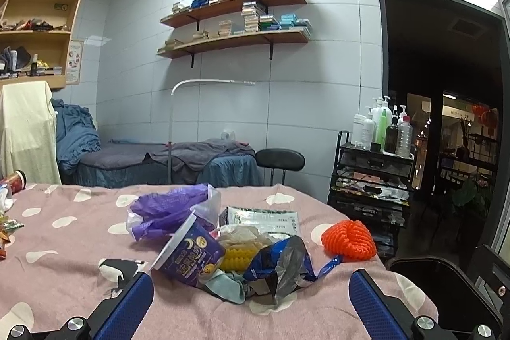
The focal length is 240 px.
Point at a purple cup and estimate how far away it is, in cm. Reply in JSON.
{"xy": [192, 255], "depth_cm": 25.5}
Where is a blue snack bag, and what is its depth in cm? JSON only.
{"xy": [282, 263], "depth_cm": 25.8}
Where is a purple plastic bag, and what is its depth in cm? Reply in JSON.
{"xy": [161, 213], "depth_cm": 36.0}
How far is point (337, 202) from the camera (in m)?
0.897
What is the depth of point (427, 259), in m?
0.438
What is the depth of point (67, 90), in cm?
205.4
